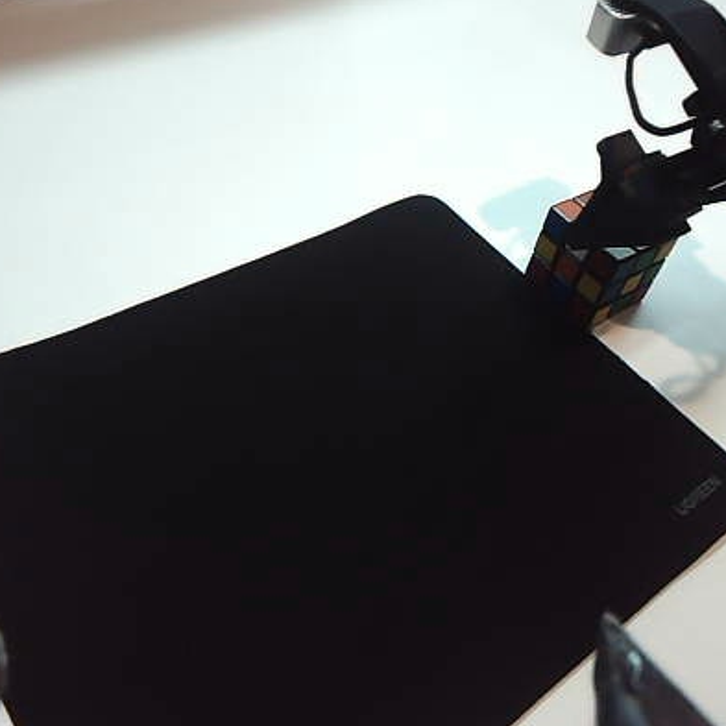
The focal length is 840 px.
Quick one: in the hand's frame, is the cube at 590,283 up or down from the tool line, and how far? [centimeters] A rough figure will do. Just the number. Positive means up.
-14
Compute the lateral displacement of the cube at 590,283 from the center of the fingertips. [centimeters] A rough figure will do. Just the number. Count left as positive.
-13
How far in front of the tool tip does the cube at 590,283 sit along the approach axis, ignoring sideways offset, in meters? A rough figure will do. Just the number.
0.38
